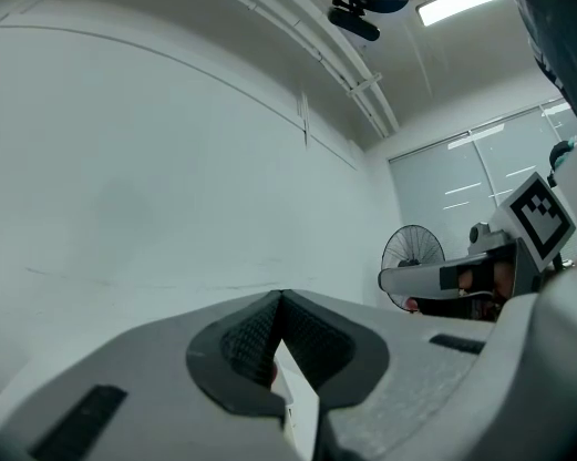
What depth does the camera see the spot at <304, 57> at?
approx. 139.3 centimetres
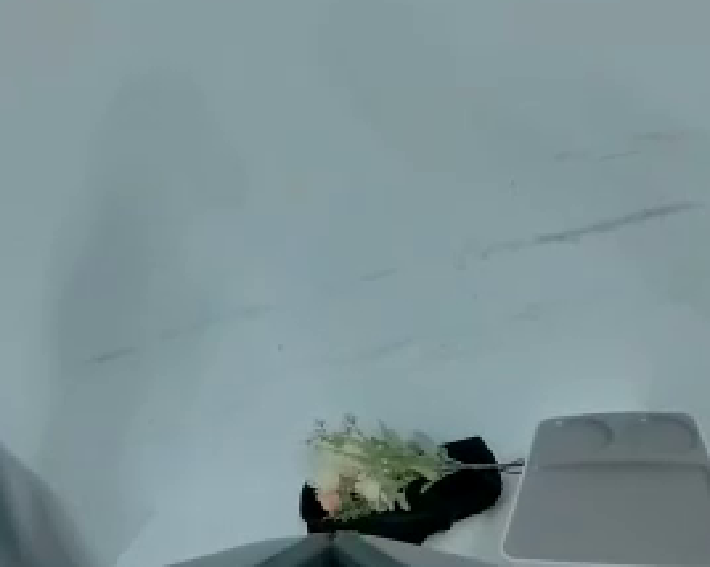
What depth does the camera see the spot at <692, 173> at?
approx. 54.0 centimetres
